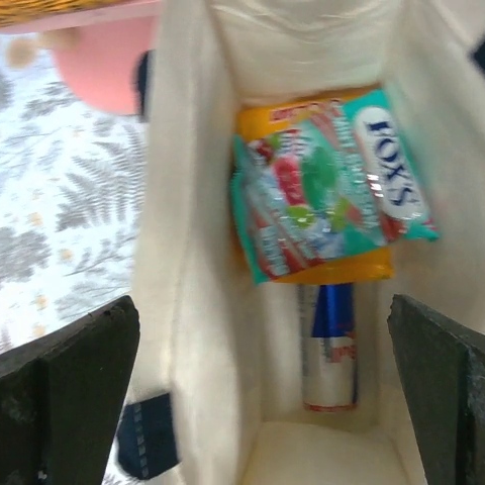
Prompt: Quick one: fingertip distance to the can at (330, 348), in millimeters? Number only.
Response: 307

